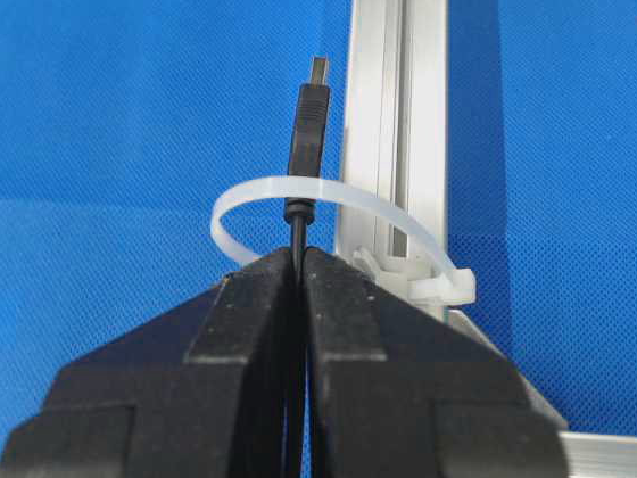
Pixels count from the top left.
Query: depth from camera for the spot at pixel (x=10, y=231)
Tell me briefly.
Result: About 228 mm.
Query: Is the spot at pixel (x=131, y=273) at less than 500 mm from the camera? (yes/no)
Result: Yes.
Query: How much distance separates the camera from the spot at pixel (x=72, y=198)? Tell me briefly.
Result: Approximately 234 mm.
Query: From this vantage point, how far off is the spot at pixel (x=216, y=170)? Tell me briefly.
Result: The spot at pixel (x=216, y=170) sits about 238 mm away.
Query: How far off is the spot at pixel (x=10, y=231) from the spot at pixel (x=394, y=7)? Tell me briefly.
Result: About 139 mm, straight-line.
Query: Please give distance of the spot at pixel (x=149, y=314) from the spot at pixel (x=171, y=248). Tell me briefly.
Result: I'd say 22 mm.
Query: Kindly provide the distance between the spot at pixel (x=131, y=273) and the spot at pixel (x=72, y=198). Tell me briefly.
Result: I'd say 34 mm.
